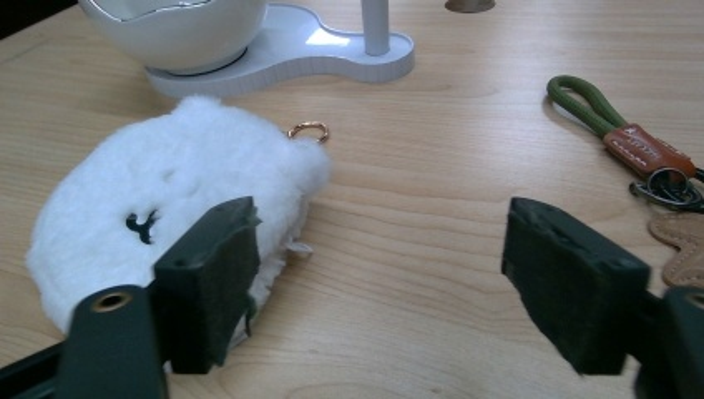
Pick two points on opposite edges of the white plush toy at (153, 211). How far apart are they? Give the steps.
Actual size ≈ 13.4 cm
Edge pixels: (36, 226), (318, 190)
Size in the image = √((318 - 36)² + (226 - 190)²) = 284 px
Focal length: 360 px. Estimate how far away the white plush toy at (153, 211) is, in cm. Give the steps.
Depth = focal length × actual size / size in the image = 360 × 13.4 / 284 = 17.0 cm
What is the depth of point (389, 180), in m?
0.205
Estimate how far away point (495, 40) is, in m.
0.306
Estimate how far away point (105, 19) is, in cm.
24.0
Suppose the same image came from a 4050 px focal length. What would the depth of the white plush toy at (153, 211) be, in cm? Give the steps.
Depth = focal length × actual size / size in the image = 4050 × 13.4 / 284 = 191.1 cm
